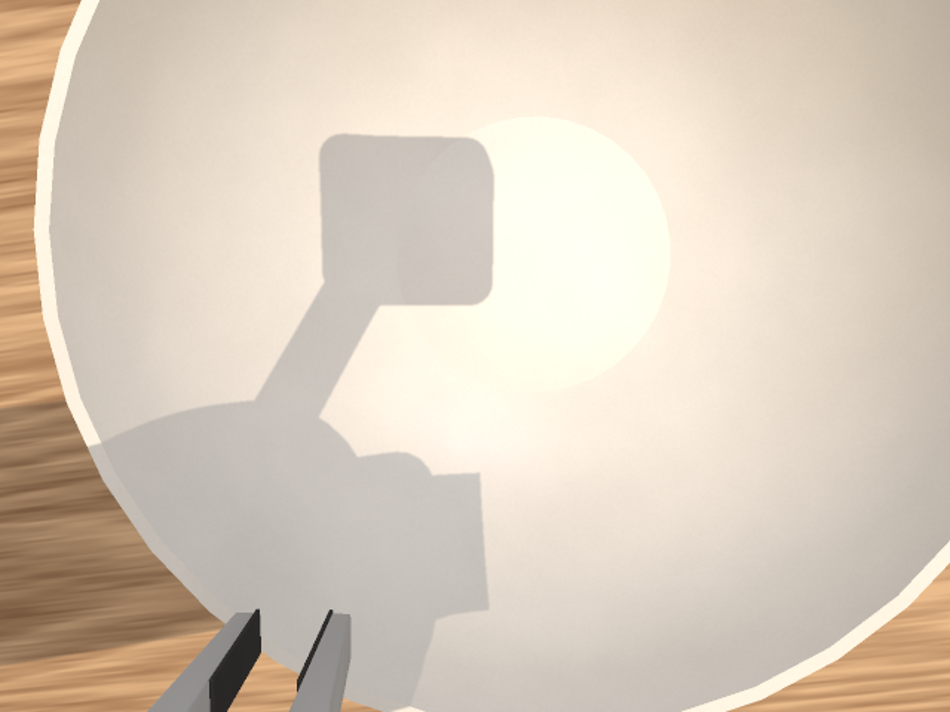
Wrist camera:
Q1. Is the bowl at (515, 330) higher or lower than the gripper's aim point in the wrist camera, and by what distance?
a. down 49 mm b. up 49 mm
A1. b. up 49 mm

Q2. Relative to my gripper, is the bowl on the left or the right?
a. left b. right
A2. b. right

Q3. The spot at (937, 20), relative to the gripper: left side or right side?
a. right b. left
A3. a. right

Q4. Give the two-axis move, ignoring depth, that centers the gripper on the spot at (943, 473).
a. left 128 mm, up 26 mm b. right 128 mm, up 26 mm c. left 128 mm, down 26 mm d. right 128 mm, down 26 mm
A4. b. right 128 mm, up 26 mm

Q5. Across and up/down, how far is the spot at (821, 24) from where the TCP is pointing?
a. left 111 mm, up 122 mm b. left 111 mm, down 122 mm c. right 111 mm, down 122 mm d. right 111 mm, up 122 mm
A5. d. right 111 mm, up 122 mm

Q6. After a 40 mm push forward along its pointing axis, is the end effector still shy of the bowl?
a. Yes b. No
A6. a. Yes

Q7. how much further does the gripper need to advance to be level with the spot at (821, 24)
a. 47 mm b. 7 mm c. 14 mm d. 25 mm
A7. a. 47 mm

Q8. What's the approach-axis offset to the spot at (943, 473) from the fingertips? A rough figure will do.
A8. 17 mm

